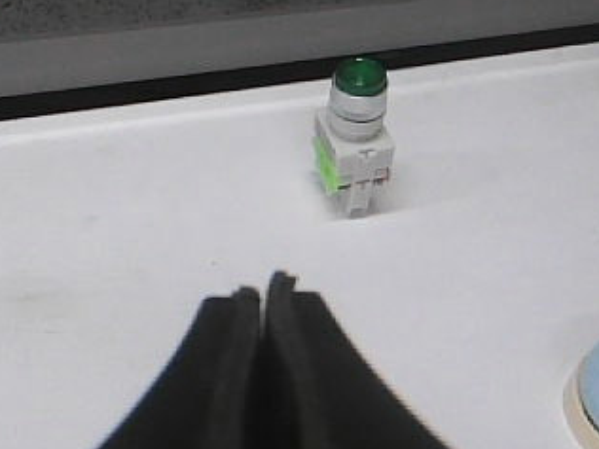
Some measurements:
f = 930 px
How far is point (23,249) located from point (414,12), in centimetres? 26.9 cm
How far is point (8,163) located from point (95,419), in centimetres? 16.0 cm
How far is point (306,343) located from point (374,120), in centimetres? 33.5 cm
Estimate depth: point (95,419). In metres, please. About 0.383 m from the camera.
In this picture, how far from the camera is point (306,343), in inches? Estimated at 4.2 in.
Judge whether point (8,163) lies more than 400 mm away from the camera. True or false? True.
